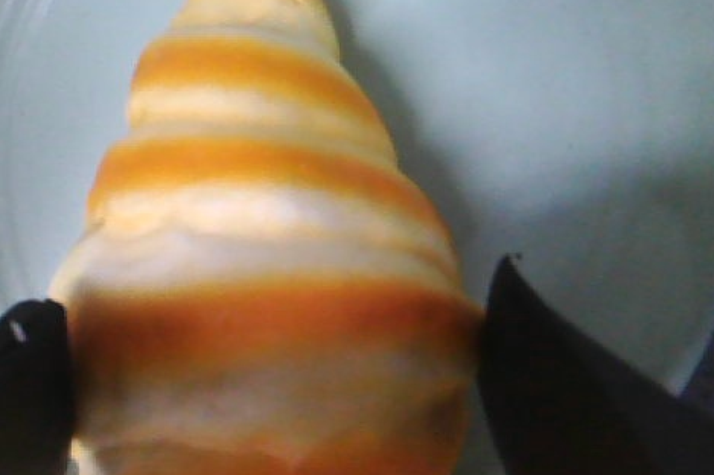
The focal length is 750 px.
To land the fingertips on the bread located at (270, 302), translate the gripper 0.1 cm to the left, 1.1 cm up and 0.3 cm back.
